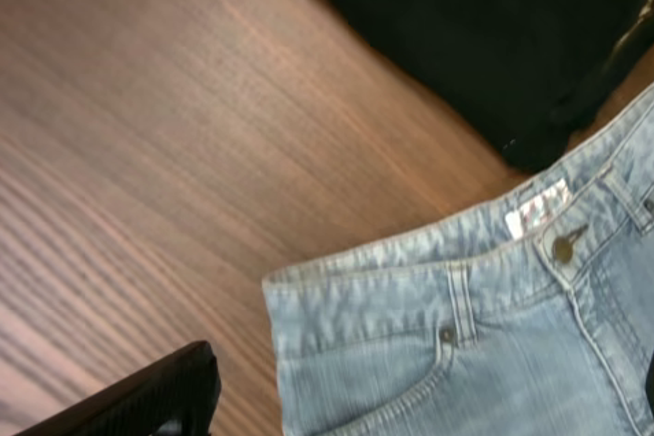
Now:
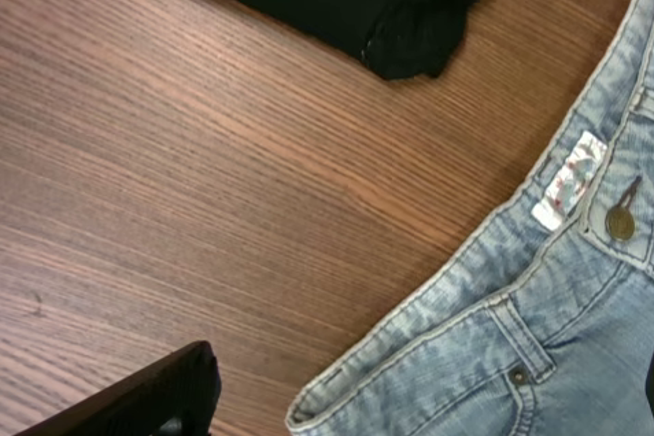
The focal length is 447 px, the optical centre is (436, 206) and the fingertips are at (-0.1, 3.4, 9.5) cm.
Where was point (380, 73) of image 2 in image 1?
[510, 160]
